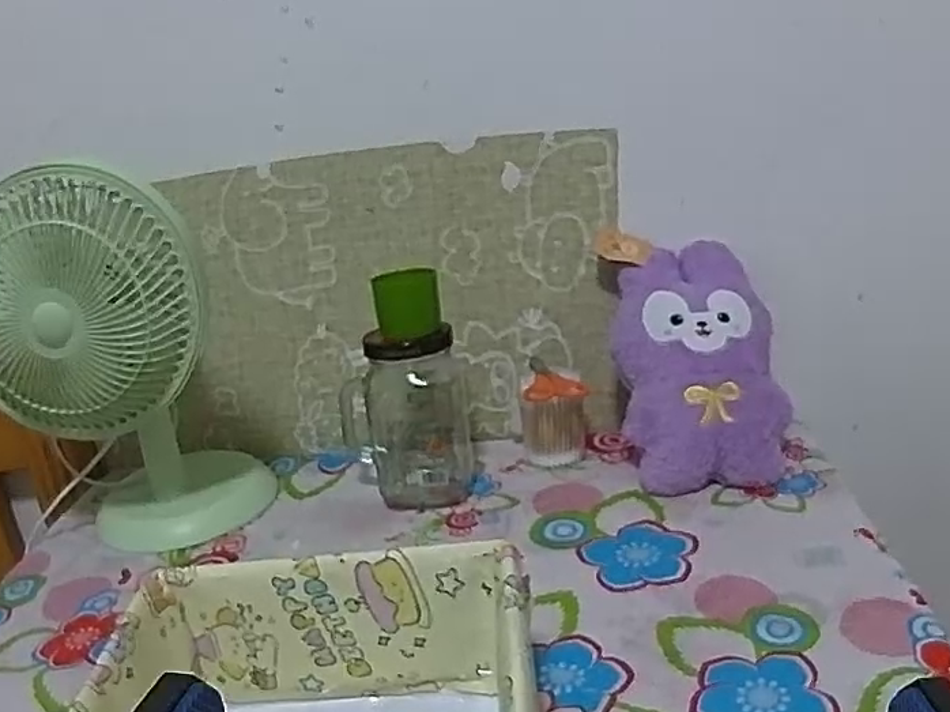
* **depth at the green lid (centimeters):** 62.0
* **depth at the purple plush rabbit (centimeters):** 66.6
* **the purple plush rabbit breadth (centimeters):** 12.2
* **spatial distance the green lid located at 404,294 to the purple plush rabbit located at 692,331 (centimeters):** 22.9
